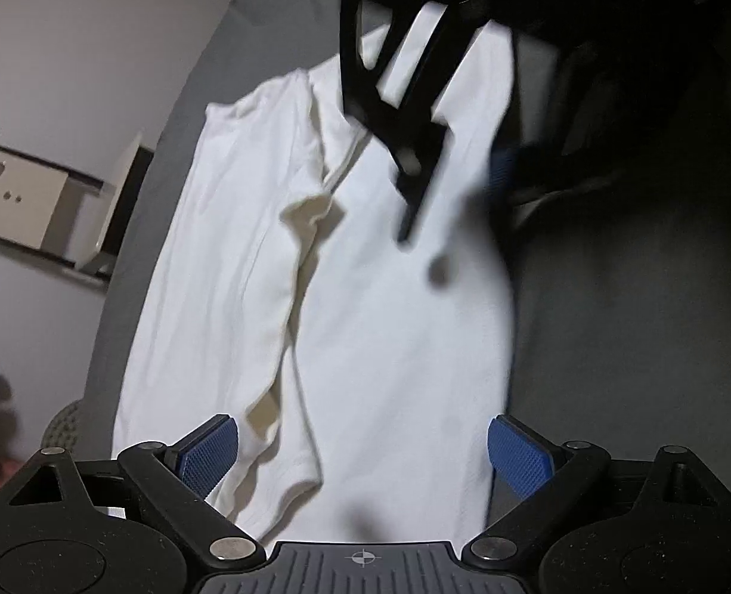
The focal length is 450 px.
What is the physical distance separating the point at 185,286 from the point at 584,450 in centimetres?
40.2

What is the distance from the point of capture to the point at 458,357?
20.0cm

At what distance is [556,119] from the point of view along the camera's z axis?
0.646ft

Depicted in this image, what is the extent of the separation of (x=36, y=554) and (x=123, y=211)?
1351 mm

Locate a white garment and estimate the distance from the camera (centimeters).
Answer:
(394, 330), 23.1 centimeters

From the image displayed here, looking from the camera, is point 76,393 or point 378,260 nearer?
point 378,260

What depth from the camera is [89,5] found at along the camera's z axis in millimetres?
1403

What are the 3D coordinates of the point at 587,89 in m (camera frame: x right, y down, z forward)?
(0.109, -0.104, 0.187)

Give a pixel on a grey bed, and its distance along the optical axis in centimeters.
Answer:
(662,377), 13.4 centimeters

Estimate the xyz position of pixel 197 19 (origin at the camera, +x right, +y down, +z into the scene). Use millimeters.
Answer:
(-828, -1387, 1818)

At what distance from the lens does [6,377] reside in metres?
1.206

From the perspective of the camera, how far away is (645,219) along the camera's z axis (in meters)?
0.154

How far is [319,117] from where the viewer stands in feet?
1.147

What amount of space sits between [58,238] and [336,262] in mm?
1569

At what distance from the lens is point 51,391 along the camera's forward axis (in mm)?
1341

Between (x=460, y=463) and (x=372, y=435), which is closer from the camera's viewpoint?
(x=460, y=463)

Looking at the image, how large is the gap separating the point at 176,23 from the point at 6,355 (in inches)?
65.00

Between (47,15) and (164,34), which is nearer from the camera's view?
(47,15)

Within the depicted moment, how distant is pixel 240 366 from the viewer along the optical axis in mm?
307
